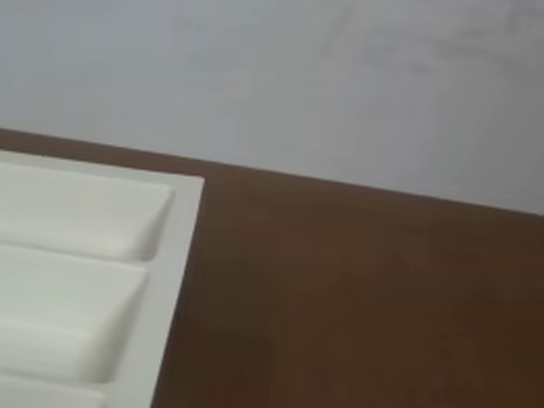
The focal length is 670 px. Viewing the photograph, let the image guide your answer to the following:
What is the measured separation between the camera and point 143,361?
0.288 meters

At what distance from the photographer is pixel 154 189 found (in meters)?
0.454

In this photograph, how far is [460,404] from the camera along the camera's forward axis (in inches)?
15.15

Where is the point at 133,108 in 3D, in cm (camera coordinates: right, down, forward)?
(-12.9, -8.8, 61.4)

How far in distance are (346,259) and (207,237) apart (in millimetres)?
103

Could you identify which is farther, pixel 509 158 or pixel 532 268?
pixel 509 158

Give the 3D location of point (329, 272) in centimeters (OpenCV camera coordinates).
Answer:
(3.9, 4.9, 48.6)

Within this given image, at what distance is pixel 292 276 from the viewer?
0.475m

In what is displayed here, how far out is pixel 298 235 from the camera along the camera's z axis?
53.0 centimetres

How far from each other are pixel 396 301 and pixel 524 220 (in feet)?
0.685

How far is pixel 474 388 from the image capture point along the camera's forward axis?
40.0cm

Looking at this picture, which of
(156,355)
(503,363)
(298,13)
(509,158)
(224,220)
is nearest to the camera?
(156,355)

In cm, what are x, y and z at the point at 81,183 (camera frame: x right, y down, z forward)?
(-13.2, -1.4, 45.2)

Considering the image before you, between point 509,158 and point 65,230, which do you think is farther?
point 509,158

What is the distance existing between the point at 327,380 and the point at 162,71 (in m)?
0.333

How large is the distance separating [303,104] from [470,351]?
26.7 cm

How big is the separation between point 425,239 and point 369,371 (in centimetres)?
18.6

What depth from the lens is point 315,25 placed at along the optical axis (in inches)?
22.84

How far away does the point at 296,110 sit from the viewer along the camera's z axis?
609 millimetres

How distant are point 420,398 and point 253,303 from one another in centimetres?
11.6

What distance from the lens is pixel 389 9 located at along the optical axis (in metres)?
0.574

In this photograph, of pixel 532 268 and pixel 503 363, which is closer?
pixel 503 363

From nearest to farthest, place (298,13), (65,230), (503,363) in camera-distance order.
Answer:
(503,363), (65,230), (298,13)
